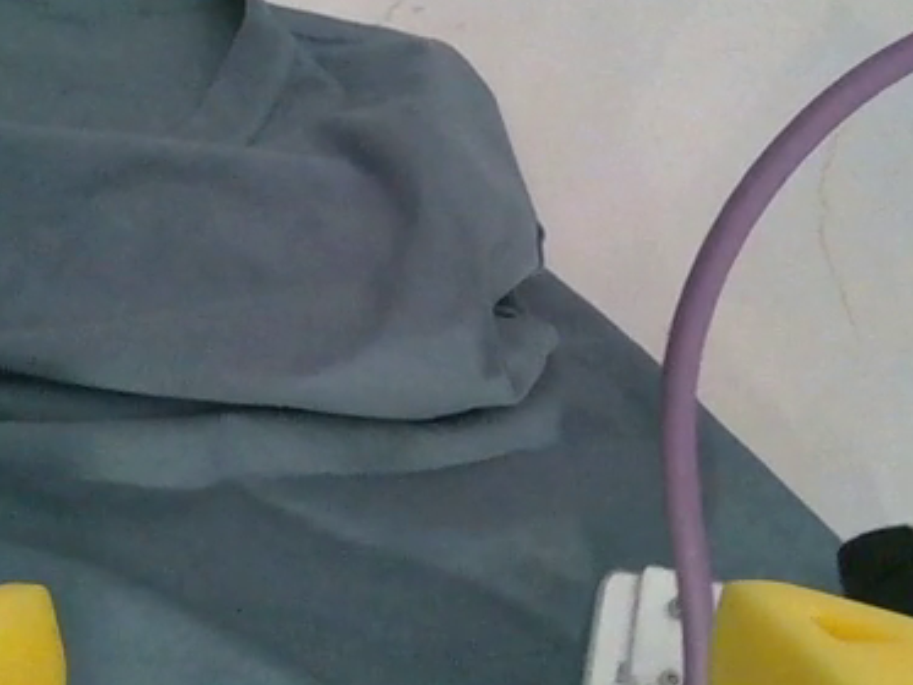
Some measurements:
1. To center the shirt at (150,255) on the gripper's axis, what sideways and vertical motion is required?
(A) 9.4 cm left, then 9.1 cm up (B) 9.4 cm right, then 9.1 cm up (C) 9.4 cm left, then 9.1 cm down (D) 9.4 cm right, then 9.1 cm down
C
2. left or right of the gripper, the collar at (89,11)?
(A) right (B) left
B
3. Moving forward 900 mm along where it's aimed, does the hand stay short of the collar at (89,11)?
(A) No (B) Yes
A
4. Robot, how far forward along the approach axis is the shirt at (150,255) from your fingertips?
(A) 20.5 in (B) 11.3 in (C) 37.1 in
B
